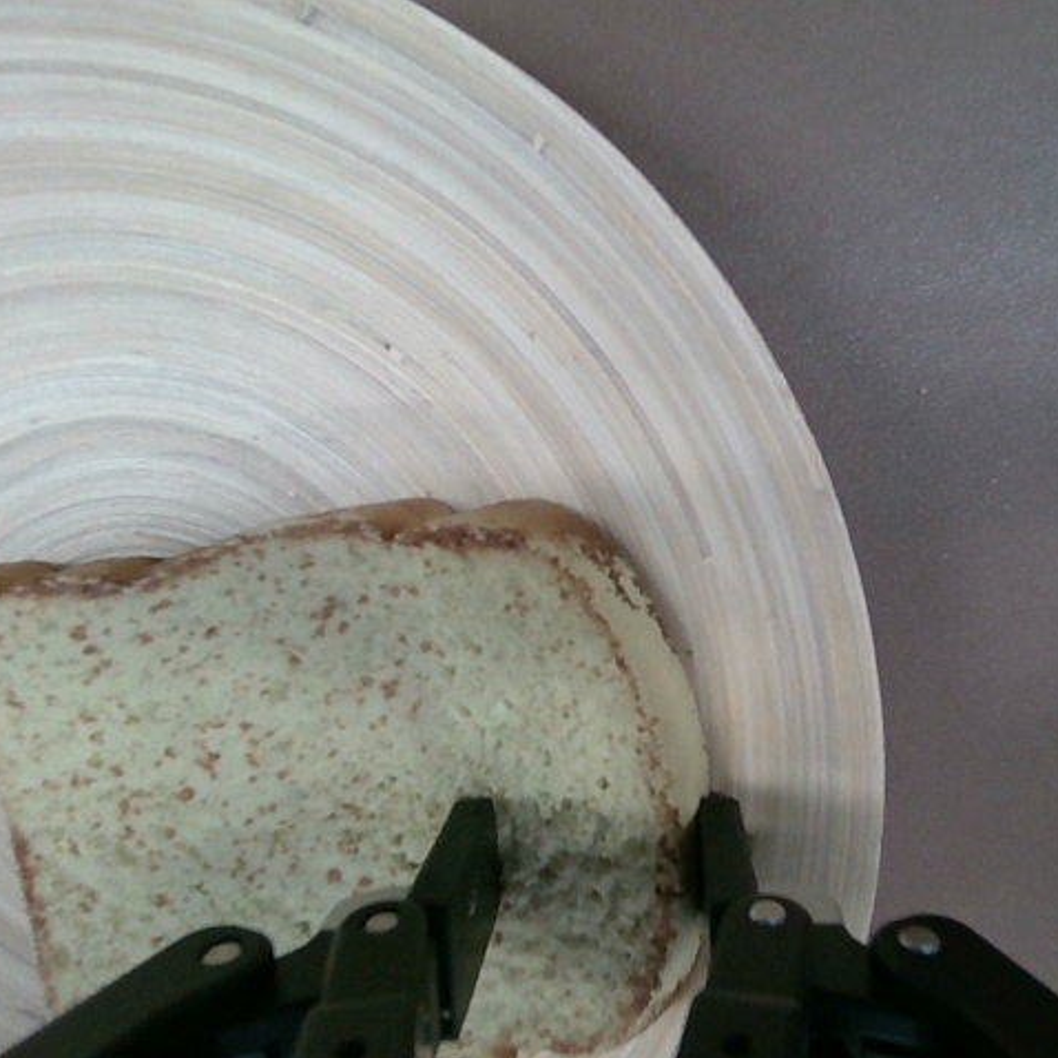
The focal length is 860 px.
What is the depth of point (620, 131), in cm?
16.8
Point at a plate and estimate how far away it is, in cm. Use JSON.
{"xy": [284, 257], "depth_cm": 15.6}
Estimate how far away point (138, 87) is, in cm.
14.7
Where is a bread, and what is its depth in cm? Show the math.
Location: (235, 729)
Edges: (16, 854), (701, 741)
Size in pixels = √((701 - 16)² + (854 - 741)²) = 694 px
Physical size ≈ 13.1 cm
Depth = focal length · physical size / size in pixels = 860 · 13.1 / 694 = 16.2 cm
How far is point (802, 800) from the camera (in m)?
0.156
